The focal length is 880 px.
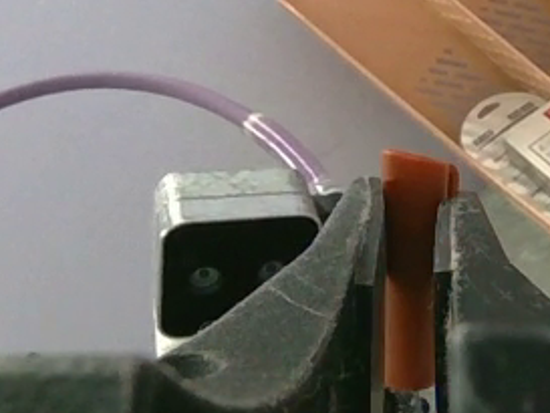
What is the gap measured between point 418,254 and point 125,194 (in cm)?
65.3

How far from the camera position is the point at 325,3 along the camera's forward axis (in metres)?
0.699

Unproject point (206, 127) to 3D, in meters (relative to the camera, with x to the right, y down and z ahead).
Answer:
(-0.056, -0.069, 0.785)

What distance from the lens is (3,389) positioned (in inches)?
1.49

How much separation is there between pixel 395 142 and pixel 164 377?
0.791m

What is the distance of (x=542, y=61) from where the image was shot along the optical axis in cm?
72.5

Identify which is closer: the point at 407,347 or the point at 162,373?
the point at 162,373

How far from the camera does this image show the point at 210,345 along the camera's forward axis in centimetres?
8.7

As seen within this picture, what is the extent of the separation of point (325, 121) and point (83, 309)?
25.5 cm

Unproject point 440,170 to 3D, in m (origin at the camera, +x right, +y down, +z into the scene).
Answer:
(0.027, -0.006, 0.141)

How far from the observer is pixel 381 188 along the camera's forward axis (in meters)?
0.143

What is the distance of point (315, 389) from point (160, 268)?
16.4cm

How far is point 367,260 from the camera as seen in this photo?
116 mm

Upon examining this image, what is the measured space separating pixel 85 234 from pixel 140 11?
0.191 meters

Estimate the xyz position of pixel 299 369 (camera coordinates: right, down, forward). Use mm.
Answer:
(2, 14, 77)

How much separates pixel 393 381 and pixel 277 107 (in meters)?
0.669

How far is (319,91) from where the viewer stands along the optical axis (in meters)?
0.804

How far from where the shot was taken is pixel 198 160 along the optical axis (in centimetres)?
78.5

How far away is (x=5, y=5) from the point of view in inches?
29.20
